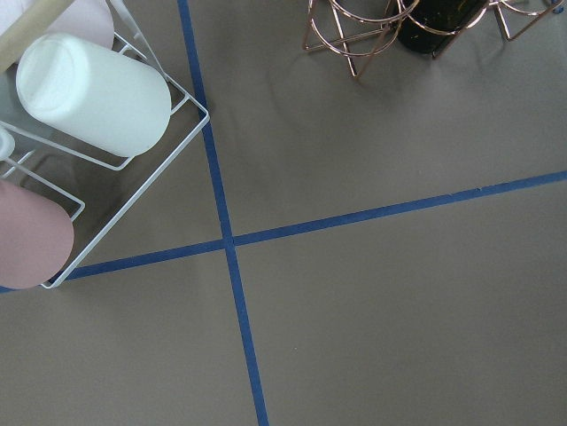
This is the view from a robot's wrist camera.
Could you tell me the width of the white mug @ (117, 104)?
approx. 6.3 cm

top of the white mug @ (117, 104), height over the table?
approx. 16.2 cm

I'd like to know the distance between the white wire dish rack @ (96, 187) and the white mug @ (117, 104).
approx. 15.6 cm

